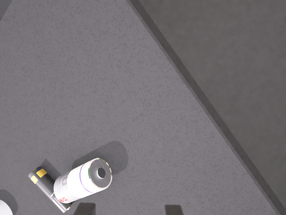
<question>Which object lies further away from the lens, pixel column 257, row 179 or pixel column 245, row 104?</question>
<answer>pixel column 245, row 104</answer>
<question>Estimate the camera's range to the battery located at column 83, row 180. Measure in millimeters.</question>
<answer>roughly 214 millimetres</answer>
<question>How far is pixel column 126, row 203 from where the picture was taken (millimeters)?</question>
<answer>roughly 246 millimetres</answer>
